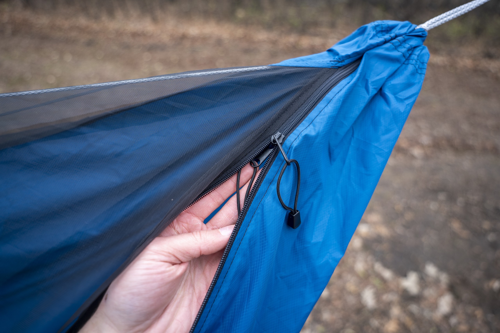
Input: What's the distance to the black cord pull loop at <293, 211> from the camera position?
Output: Close to 9.6 in.
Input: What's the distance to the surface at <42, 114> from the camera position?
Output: Close to 8.2 in.
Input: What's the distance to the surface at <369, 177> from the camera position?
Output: Close to 10.8 in.
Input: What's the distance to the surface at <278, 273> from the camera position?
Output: Close to 10.1 in.
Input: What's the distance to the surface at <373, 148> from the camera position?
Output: Close to 10.8 in.
